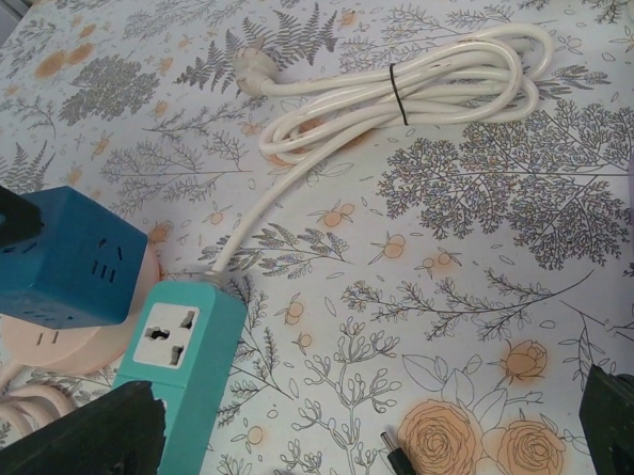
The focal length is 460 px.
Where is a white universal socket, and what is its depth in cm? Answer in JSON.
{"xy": [164, 339], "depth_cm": 24.7}
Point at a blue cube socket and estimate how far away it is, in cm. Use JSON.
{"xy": [58, 281], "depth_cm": 21.7}
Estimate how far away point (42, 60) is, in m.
0.510
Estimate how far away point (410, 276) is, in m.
0.252
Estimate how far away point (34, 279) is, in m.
0.210
